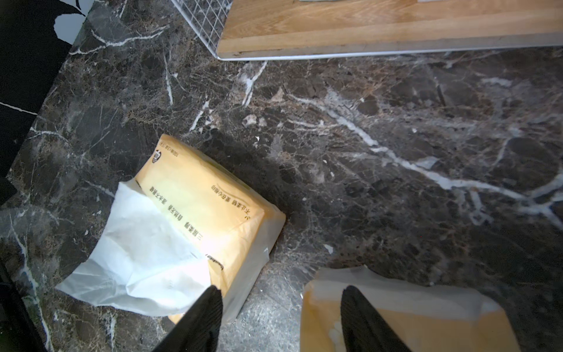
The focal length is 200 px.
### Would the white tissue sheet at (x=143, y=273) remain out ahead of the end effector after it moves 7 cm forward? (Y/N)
N

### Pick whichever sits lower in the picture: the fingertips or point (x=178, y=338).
point (x=178, y=338)

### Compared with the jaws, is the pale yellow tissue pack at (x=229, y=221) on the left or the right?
left

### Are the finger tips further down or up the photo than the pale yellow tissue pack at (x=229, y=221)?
down

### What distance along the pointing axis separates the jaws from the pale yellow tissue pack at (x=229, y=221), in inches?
1.5 in

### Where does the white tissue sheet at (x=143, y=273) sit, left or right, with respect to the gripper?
left

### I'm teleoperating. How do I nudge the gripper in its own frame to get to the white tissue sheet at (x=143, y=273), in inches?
3.6 in to the left, then 0.9 in down, then 1.1 in forward

